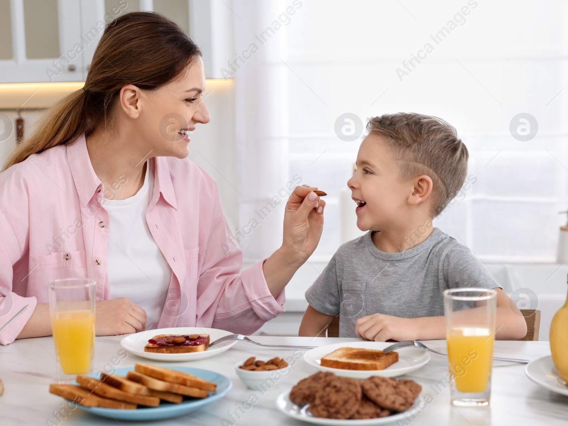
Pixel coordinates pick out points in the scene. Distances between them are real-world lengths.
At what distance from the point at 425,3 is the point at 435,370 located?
1.99m

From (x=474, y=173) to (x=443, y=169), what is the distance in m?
1.13

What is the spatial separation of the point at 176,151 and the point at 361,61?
53.3 inches

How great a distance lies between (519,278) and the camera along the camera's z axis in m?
2.45

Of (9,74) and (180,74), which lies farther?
(9,74)

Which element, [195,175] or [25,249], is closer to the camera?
[25,249]

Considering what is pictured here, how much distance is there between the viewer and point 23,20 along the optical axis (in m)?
2.49

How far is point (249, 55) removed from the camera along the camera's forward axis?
2632mm

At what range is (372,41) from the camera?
2.62 m

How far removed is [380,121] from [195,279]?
24.7 inches

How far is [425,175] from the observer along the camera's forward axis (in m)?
1.48

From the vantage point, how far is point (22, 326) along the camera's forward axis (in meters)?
1.18

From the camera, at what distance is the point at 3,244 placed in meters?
1.30

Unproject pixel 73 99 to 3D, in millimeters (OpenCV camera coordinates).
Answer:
(-554, -298, 1573)

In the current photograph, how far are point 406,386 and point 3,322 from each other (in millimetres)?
793

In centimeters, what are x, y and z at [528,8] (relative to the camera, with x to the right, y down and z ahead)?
(100, -84, 253)

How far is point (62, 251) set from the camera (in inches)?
54.9

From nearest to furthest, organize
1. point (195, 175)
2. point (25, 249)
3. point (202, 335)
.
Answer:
point (202, 335)
point (25, 249)
point (195, 175)

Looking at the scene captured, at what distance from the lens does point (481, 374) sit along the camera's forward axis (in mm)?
820

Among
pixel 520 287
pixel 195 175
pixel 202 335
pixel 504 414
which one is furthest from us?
pixel 520 287

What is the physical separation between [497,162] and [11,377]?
215 cm

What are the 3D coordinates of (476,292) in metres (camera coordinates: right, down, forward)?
(0.27, 0.11, 0.86)

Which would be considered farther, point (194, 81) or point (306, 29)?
point (306, 29)
